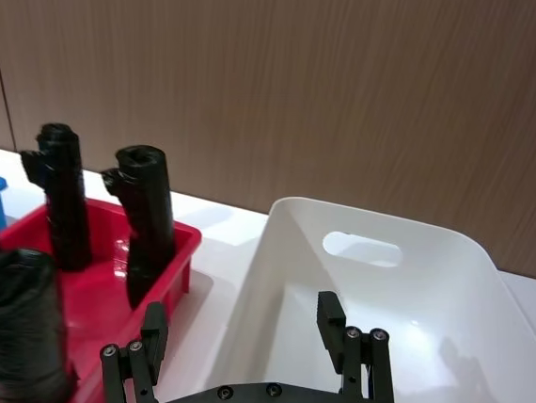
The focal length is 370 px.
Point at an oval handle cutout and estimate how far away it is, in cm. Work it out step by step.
Pixel: (362, 249)
Edge pixels: (322, 240), (403, 259)
Span in pixels = √((403 − 322)² + (259 − 240)²) = 83 px
Real span ≈ 8.0 cm
Distance from the camera = focal length × real span ÷ span in pixels = 370 × 8.0 ÷ 83 = 35.7 cm
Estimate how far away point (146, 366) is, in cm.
12.9
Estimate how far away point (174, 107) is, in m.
0.536
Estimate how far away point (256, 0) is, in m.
0.442
